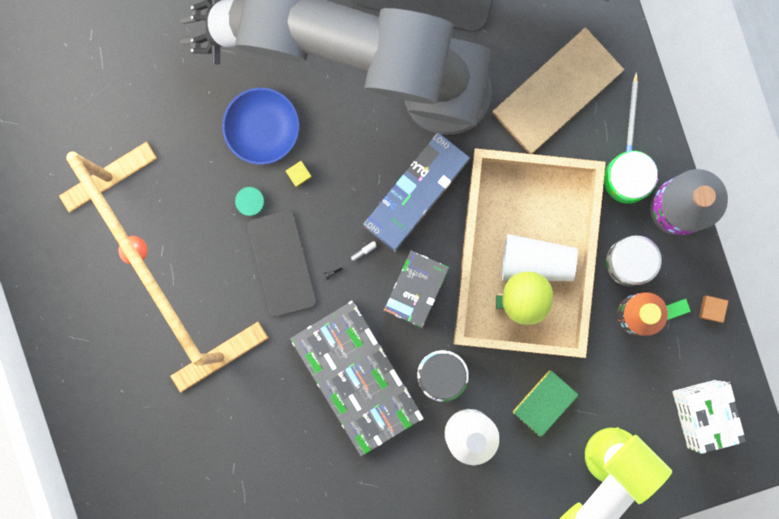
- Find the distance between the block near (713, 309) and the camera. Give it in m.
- Around 3.6 m.
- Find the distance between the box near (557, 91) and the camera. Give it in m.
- Around 3.6 m.
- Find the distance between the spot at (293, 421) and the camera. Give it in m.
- Around 3.6 m.
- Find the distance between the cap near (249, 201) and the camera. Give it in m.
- Around 3.6 m.
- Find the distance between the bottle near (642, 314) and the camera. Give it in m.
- Around 3.5 m.
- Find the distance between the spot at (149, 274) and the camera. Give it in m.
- Around 3.2 m.
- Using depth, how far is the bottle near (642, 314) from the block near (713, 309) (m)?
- Around 0.2 m.
